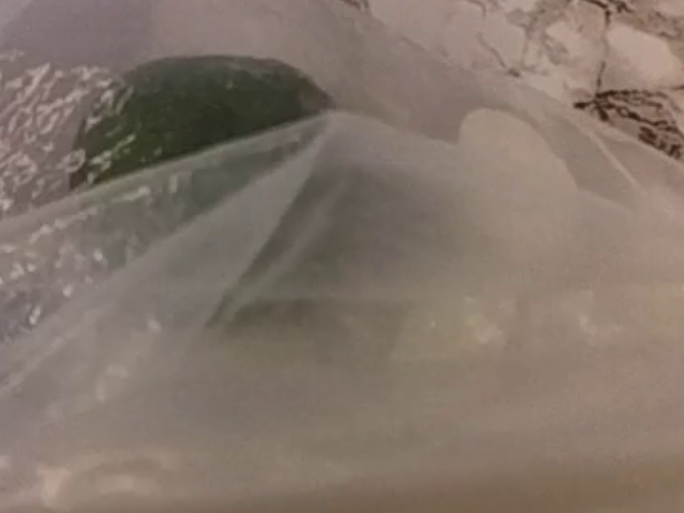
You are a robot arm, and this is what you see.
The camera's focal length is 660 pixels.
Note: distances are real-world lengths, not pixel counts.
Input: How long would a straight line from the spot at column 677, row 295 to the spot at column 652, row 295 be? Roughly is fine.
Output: The spot at column 677, row 295 and the spot at column 652, row 295 sit about 4mm from each other.
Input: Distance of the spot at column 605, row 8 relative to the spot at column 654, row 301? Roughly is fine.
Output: distance from the spot at column 654, row 301 to the spot at column 605, row 8 is roughly 71mm
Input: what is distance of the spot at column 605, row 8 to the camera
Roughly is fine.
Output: Looking through the camera, the spot at column 605, row 8 is about 129mm away.
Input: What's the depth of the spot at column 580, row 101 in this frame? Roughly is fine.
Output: Judging by eye, the spot at column 580, row 101 is 129mm from the camera.
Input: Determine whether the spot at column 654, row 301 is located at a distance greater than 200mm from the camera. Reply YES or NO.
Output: NO.
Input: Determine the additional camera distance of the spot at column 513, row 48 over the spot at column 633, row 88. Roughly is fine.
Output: Measured from the camera, the spot at column 513, row 48 sits behind the spot at column 633, row 88 by 31mm.
